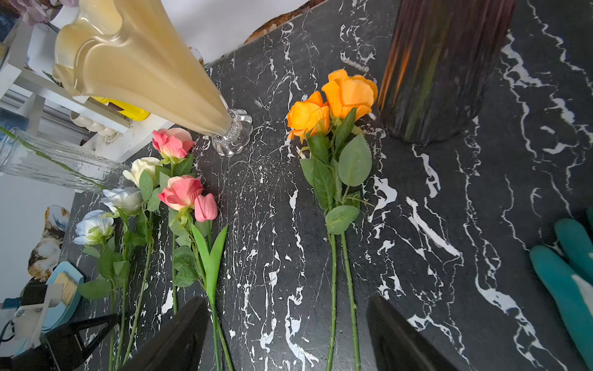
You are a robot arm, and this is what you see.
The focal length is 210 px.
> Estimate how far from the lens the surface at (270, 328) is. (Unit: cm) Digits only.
28.5
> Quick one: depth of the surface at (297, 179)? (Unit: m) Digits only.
0.325
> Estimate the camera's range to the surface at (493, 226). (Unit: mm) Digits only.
213
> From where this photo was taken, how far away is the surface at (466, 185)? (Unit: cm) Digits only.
23.0
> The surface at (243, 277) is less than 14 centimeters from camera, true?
No
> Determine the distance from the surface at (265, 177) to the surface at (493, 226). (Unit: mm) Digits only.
291
